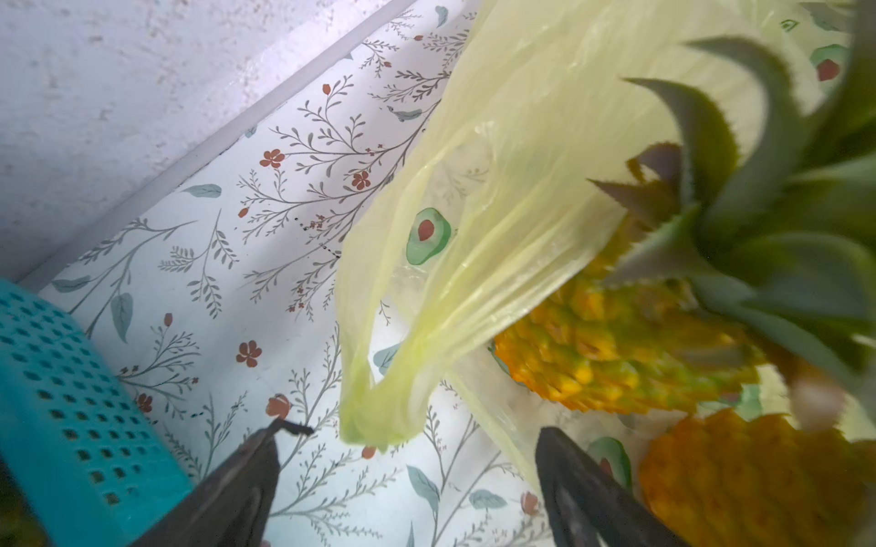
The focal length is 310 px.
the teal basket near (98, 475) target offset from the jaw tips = left by 13.0 cm, down by 3.8 cm, forward by 1.3 cm
